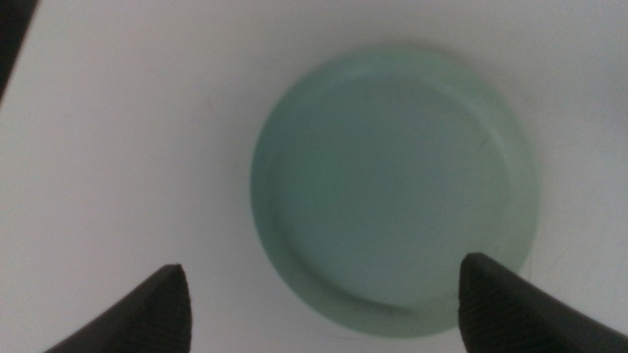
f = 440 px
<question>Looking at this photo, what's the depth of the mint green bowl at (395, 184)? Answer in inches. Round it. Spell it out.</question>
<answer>twelve inches</answer>
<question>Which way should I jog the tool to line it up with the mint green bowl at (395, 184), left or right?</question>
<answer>right</answer>
